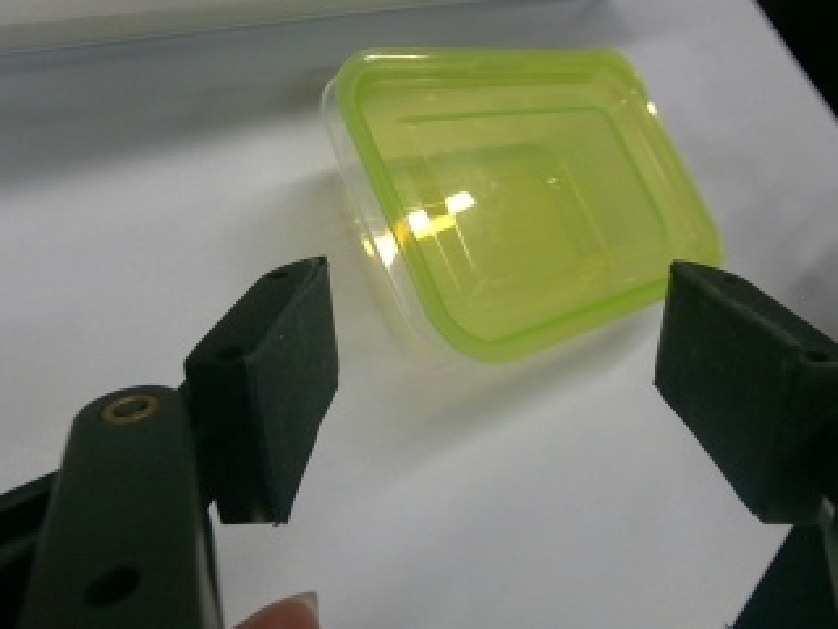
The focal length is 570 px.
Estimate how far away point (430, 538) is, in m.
0.19
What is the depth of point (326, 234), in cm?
21.0
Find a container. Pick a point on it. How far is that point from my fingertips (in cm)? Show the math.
Where the fingertips would meet: pixel (486, 290), depth ≈ 10.8 cm
Container: pixel (525, 200), depth ≈ 26.3 cm
Ahead = object depth - fingertip depth = 26.3 - 10.8 = 15.5 cm
Right of the fingertips ≈ 2.5 cm
Down from the fingertips ≈ -4.8 cm
Total distance = √(ahead² + right² + down²) = √(15.5² + 2.5² + (-4.8)²) = 16.4 cm
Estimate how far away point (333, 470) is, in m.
0.18
